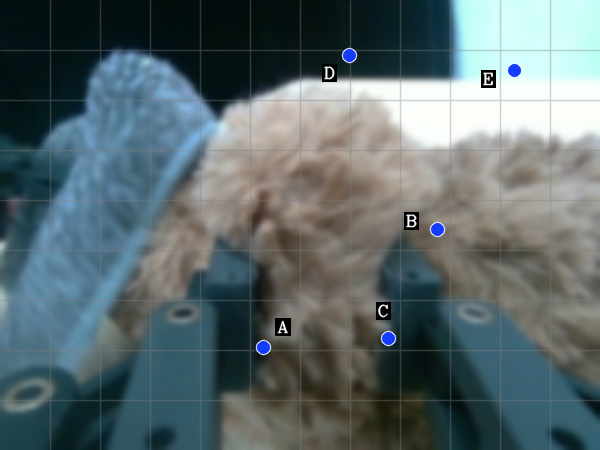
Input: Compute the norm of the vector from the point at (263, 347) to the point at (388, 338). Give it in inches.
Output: It's about 1.0 in.
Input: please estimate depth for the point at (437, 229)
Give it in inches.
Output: Around 3.6 in.
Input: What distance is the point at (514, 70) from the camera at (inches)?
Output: Its depth is about 64.0 in.
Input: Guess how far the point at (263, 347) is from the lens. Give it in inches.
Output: 3.2 in, roughly.
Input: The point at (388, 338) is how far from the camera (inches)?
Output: Somewhere near 3.1 in.
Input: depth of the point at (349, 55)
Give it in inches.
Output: Depth: 61.4 in.
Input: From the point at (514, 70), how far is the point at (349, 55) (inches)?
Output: Just about 25.3 in.
